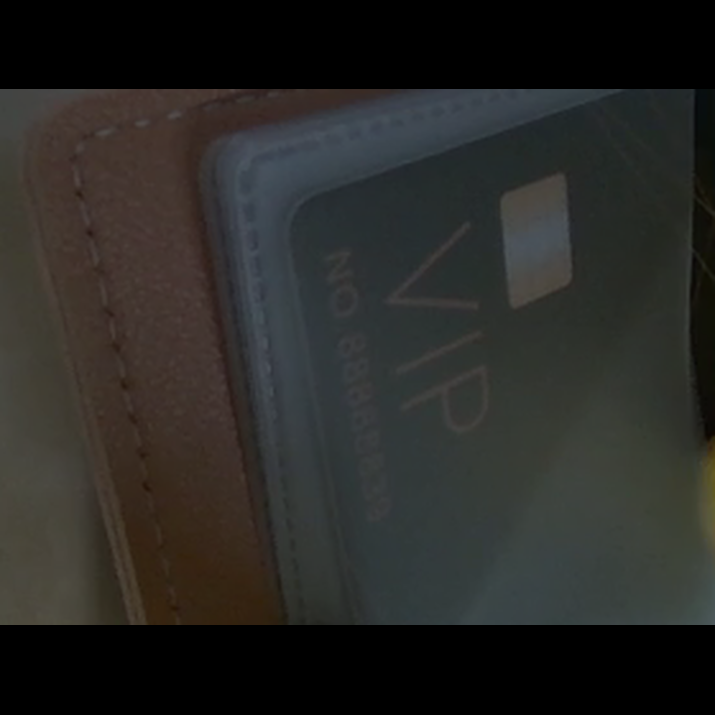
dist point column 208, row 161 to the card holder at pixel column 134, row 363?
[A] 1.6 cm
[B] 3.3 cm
[A] 1.6 cm
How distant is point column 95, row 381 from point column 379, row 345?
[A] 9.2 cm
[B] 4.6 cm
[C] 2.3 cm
[C] 2.3 cm
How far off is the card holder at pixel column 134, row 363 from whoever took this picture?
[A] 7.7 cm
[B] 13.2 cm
[A] 7.7 cm
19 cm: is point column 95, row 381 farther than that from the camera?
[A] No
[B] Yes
[A] No
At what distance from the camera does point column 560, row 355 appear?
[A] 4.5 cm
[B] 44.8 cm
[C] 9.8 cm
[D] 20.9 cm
[C] 9.8 cm
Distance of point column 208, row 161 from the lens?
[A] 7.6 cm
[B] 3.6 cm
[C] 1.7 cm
[A] 7.6 cm
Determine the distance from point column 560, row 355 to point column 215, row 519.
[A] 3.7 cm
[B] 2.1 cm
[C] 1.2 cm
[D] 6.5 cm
[A] 3.7 cm
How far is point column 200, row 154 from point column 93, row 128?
0.8 cm
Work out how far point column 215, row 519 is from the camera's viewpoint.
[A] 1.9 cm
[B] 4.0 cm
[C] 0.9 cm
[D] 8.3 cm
[D] 8.3 cm
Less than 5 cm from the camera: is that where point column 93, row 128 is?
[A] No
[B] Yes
[A] No
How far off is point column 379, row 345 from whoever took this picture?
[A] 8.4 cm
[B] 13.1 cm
[A] 8.4 cm
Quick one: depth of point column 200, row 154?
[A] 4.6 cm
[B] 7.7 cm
[B] 7.7 cm
